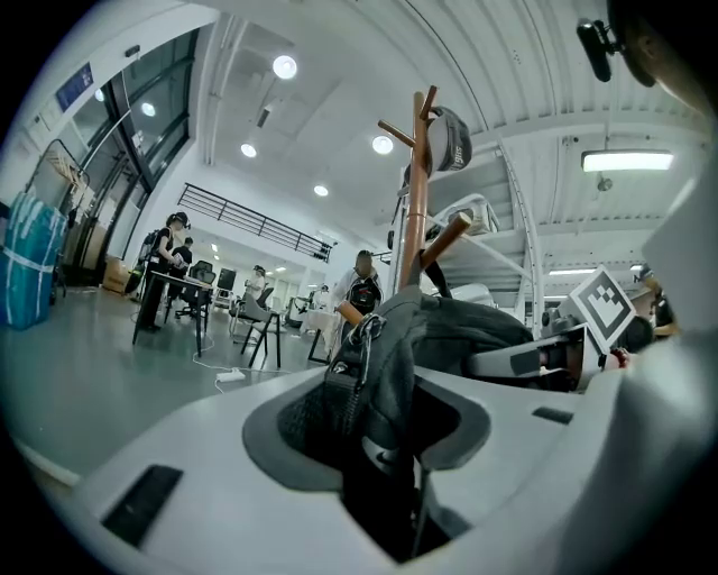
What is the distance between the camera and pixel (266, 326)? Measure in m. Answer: Approximately 1.608 metres.
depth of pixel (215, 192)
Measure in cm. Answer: I'd estimate 369.1 centimetres.
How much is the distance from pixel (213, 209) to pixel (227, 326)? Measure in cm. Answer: 366.6 centimetres or so.
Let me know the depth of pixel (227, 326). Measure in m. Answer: Around 2.710 metres.
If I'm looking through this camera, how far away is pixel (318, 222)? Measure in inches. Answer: Roughly 240.4 inches from the viewpoint.
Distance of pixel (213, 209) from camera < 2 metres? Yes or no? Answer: no
